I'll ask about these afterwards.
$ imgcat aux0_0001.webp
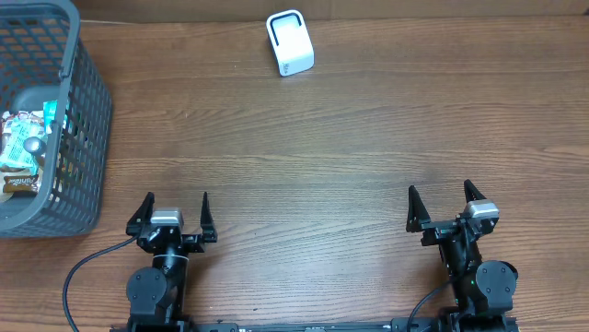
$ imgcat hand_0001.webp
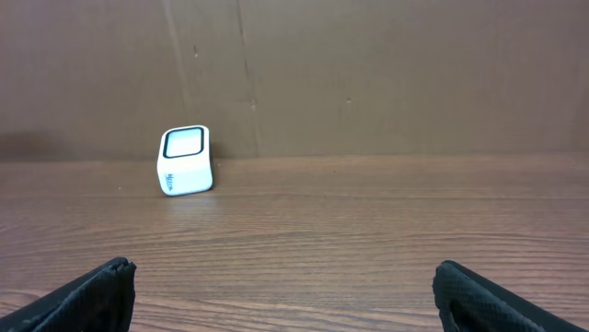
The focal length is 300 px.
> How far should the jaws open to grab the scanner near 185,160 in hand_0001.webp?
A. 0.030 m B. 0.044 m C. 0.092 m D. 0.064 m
C
